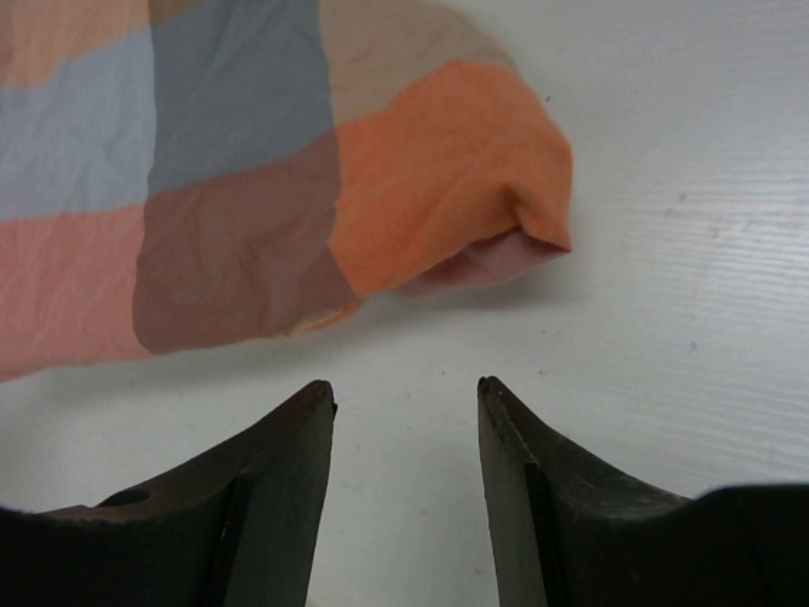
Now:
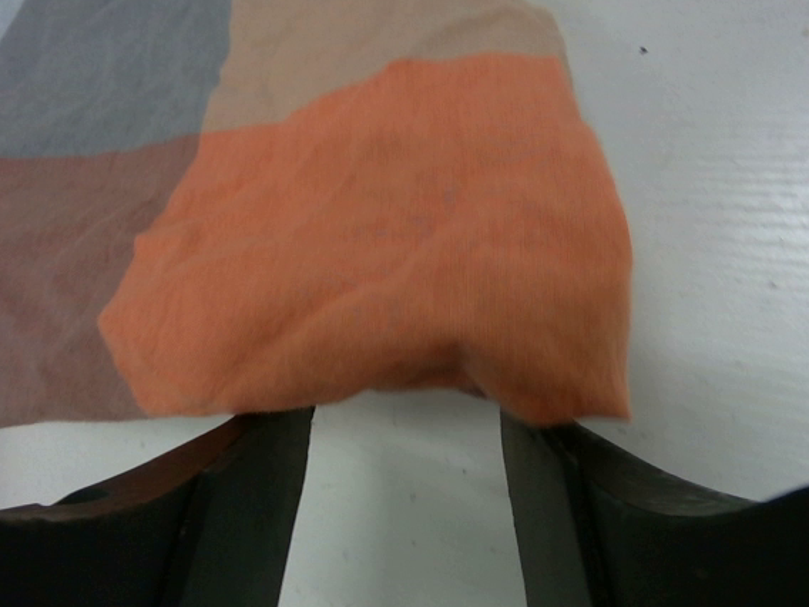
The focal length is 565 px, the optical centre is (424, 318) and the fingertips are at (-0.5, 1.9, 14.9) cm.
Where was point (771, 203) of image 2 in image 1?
[622, 187]
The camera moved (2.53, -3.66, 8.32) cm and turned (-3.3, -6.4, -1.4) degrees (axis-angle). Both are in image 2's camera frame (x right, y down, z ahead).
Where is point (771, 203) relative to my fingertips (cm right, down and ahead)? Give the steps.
In image 1: (622, 187)
Lens distortion: small
With the camera's turn undone = (622, 187) rotated by (3.3, 6.4, 1.4) degrees = (704, 151)
Disparity in x = 704 - 771 = -67 px
Pixels from centre = 704 - 424 = 280 px
Depth = (focal length * move right - pixels from centre * move ahead) / disparity = (565 * 2.53 - 280 * 8.32) / (-67) = (1429.45 - 2329.6) / (-67) = -900.15 / (-67) = 13.4 cm
Right of the camera = (x - centre x) * depth / focal length = (771 - 424) * 13.4 / 565 = 8.2 cm
Down from the camera = (y - centre y) * depth / focal length = (203 - 318) * 13.4 / 565 = -2.7 cm
From the fingertips = (right, down, depth) - fingertips = (8.2, -2.7, 13.4) - (-0.5, 1.9, 14.9) = (8.7, -4.6, -1.5) cm
Between the fingers? no
